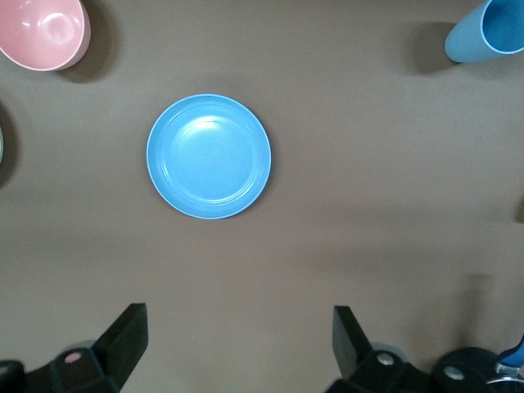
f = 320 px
(1) Am I, at my fingertips, closer than 800 mm to the blue plate near (208, 145)? (Y/N)
Solution: Y
